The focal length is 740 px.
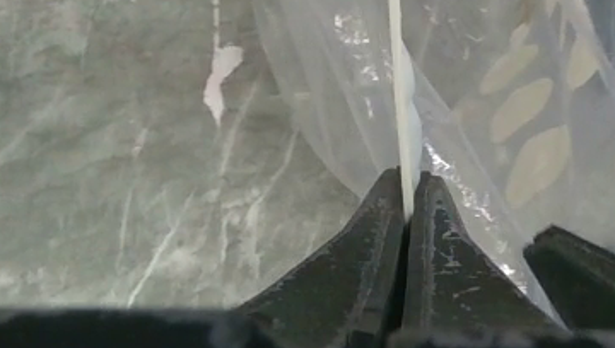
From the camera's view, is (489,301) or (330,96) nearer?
(489,301)

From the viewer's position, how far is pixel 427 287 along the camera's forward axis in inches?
3.44

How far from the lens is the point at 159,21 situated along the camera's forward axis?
0.294m

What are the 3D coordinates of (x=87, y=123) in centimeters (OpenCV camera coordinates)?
(-7.8, -1.9, 28.6)

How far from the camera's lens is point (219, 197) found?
319 mm

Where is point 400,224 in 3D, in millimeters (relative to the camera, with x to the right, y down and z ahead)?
(14, 8, 112)

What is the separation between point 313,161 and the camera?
341mm

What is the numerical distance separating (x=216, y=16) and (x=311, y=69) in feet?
0.161

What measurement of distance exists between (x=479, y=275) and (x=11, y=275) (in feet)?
0.744

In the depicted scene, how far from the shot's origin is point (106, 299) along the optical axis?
30.1 cm

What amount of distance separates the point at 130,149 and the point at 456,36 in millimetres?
165

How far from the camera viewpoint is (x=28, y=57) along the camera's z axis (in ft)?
0.892

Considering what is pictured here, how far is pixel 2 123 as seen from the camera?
0.271 m

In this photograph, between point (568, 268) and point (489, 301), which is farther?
point (568, 268)

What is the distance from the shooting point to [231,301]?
1.081 ft

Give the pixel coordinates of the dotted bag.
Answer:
(528, 81)

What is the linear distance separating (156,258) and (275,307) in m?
0.231

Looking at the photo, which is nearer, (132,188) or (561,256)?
(561,256)
